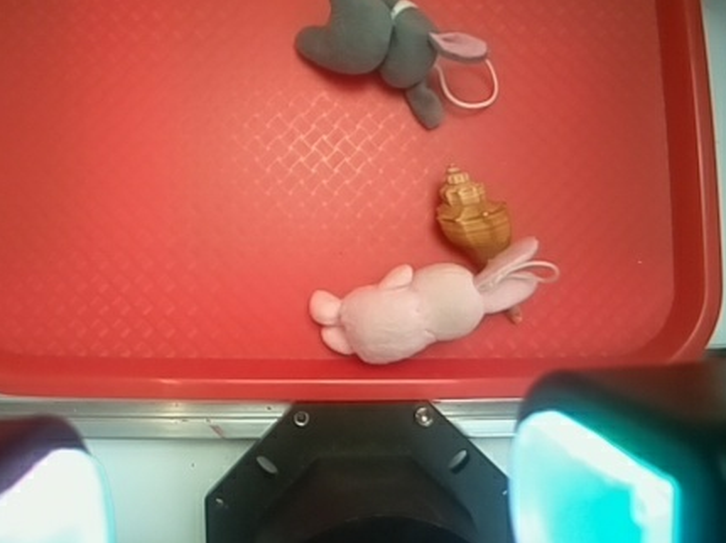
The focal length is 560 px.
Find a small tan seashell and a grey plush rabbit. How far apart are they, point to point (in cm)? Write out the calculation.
Small tan seashell: pixel (473, 216), depth ≈ 26.1 cm
Grey plush rabbit: pixel (377, 39), depth ≈ 25.6 cm
Difference in the image plane ≈ 9.4 cm
Depth difference = 26.1 - 25.6 = 0.5 cm
Total distance = √(difference in the image plane² + depth difference²) = √(9.4² + 0.5²) = 9.4 cm
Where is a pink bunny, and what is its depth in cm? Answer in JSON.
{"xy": [416, 309], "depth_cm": 25.2}
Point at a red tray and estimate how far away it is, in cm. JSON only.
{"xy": [142, 98], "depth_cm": 28.8}
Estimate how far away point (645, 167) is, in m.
0.292
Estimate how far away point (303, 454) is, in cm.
26.5
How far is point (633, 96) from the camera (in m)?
0.295
